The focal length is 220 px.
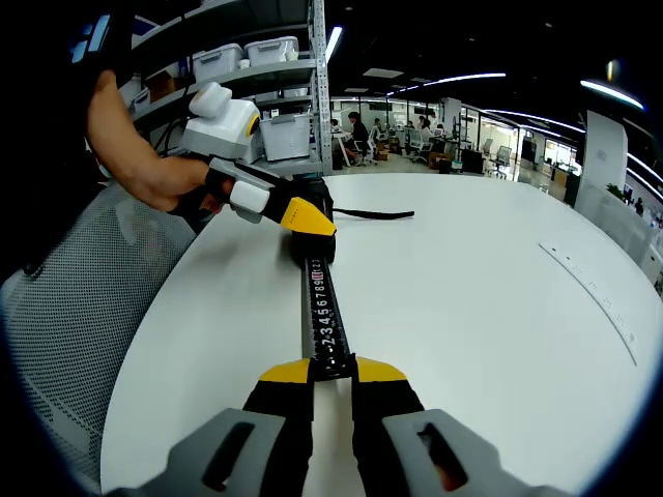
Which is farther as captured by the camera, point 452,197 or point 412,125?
point 412,125

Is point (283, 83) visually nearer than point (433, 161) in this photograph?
Yes

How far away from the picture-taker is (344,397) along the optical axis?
11.9 cm

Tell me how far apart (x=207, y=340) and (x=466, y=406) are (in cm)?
20.5

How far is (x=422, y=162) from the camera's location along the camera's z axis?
458.0cm

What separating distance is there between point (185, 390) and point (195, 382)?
0.01 m

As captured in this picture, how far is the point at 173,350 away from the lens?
142 mm

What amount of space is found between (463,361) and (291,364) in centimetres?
12.3

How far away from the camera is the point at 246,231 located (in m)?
0.33

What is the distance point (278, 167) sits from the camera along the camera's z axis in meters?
0.98

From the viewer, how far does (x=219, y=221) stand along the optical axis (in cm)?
37.9

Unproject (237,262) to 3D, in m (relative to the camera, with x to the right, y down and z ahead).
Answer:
(-0.121, 0.008, 0.254)

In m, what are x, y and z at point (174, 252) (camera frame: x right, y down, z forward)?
(-0.261, -0.007, 0.288)

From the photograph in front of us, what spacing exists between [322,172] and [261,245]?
2.680ft

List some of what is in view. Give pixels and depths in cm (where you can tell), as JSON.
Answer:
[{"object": "case", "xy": [313, 247], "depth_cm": 22.0}, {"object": "blade", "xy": [323, 309], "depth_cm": 15.2}, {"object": "white power strip", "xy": [596, 293]}]

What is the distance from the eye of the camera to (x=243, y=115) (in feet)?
0.56

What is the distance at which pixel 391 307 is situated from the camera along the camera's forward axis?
0.18 meters
